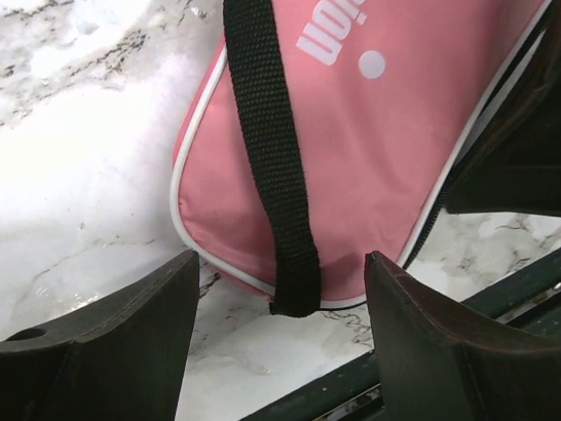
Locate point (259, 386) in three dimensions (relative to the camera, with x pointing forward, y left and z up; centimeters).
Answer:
(19.2, 1.0, -8.4)

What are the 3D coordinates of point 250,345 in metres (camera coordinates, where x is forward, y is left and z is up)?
(0.187, 0.014, -0.063)

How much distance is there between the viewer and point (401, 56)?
14.7 cm

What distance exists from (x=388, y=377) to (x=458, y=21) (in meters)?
0.130

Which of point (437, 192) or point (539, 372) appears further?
point (437, 192)

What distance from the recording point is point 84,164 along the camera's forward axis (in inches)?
6.26

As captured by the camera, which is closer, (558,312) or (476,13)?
(476,13)

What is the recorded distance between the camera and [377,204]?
0.154 metres

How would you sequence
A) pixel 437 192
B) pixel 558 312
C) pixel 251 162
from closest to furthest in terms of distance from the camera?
pixel 251 162
pixel 437 192
pixel 558 312

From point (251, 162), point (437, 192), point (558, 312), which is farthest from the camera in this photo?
point (558, 312)

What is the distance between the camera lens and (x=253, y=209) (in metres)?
0.153

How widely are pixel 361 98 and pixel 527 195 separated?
84mm

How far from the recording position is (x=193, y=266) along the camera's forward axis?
0.466 ft

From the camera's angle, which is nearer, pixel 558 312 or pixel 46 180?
pixel 46 180

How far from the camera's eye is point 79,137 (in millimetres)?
157

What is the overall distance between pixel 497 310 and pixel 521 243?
4.0cm

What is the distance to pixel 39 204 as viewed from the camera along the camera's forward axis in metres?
0.158

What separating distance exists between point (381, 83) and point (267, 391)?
149 mm

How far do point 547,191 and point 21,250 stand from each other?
209 millimetres

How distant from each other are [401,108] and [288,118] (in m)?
0.045

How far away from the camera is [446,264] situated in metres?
0.205

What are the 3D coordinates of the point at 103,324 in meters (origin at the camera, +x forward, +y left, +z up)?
(0.083, 0.036, -0.023)

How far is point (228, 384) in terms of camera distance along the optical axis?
7.41 inches
